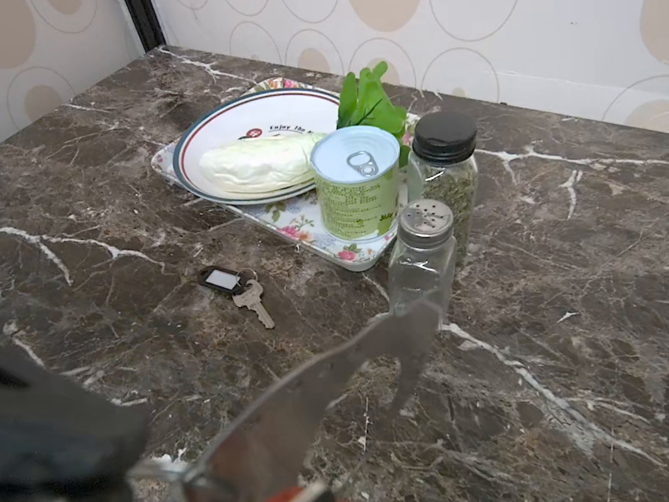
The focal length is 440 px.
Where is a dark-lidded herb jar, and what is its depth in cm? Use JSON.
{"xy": [442, 150], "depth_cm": 28.9}
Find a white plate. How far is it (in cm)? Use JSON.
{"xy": [273, 112], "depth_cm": 51.8}
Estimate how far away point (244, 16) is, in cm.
65.9
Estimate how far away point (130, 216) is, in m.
0.449
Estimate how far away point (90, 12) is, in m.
0.684
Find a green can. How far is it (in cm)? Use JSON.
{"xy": [355, 159], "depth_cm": 35.9}
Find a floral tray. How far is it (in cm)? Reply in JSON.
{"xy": [290, 218], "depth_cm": 41.6}
